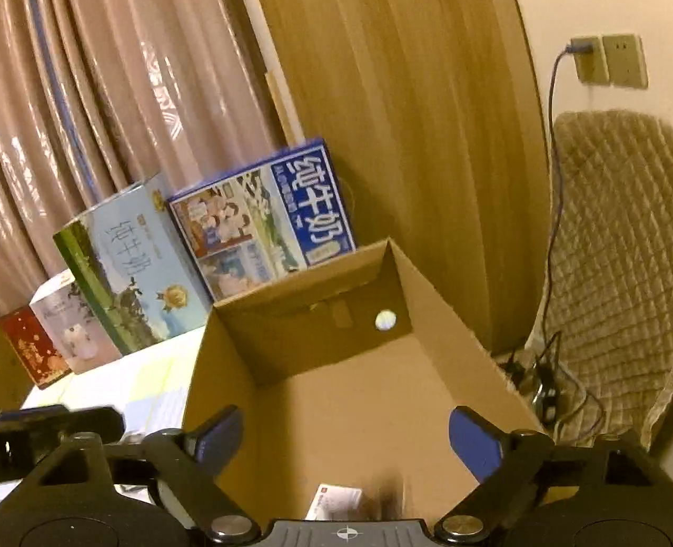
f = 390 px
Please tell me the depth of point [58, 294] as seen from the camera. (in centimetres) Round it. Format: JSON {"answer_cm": 59}
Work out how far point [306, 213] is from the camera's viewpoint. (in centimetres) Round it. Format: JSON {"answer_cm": 63}
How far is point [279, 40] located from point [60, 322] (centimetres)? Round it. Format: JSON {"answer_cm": 64}
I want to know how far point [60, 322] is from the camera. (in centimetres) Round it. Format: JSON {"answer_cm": 61}
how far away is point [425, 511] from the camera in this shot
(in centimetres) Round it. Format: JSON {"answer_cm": 27}
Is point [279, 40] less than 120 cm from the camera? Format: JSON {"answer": true}
